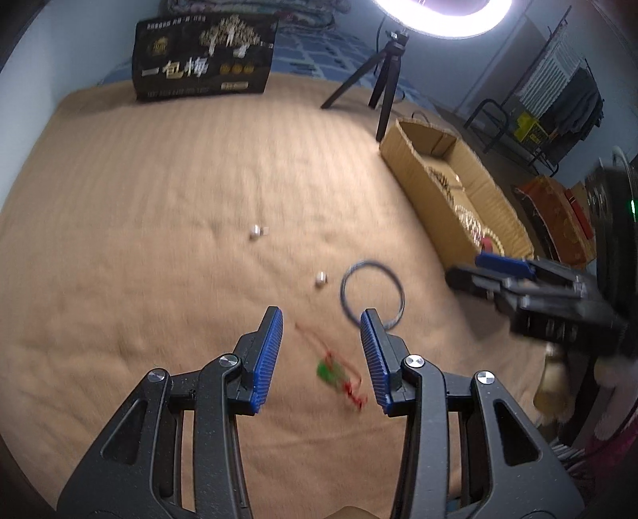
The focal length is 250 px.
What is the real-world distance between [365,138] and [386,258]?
0.223 m

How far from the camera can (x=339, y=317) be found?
0.212 m

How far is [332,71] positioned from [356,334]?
0.661 metres

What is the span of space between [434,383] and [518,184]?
216.1 cm

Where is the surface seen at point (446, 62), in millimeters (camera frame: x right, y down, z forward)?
(968, -1439, 1268)

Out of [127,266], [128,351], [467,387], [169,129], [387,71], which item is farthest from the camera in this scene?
[387,71]

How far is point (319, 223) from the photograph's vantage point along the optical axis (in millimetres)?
255

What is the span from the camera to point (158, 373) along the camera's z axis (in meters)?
0.065

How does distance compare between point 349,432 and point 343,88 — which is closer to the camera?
point 349,432

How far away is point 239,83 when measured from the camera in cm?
32.5

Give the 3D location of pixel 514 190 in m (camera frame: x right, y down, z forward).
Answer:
(1.372, -0.428, 1.286)

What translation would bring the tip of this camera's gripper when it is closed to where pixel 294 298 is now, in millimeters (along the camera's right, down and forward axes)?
(-22, 6, 78)

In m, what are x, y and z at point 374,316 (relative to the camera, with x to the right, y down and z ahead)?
(0.026, 0.030, 0.111)

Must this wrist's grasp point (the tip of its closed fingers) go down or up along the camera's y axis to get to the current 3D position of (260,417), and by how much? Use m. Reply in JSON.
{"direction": "down", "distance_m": 0.093}

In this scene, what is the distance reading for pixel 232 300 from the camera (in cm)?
19.2

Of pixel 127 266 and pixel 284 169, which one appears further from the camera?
pixel 284 169

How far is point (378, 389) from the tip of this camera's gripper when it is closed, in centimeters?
6.0

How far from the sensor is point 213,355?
0.546ft

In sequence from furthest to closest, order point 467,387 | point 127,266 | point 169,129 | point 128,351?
point 169,129, point 127,266, point 128,351, point 467,387

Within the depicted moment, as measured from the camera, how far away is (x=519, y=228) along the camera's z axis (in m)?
0.294

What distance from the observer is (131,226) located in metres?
0.190

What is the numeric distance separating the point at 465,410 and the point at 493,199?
0.391 meters

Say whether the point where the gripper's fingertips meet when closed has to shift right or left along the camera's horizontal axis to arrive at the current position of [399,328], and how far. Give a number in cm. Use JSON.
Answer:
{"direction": "right", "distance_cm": 7.8}

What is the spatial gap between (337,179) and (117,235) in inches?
10.26

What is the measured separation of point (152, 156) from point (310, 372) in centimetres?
29.7

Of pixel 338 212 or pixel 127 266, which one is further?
pixel 338 212

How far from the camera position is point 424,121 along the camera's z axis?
0.496 m
